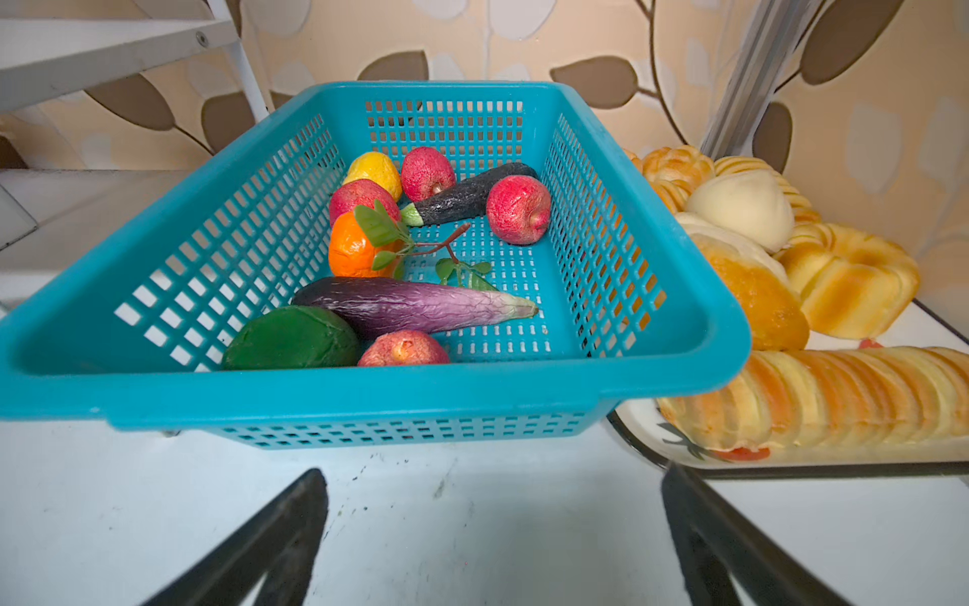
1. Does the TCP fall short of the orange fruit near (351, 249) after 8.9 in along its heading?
nope
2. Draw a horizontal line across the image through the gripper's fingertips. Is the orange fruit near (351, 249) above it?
yep
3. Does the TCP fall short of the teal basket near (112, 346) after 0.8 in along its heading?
yep
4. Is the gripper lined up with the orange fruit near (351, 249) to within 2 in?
nope
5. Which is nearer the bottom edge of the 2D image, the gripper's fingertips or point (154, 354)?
the gripper's fingertips
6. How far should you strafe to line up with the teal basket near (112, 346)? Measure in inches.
left by 6.0 in
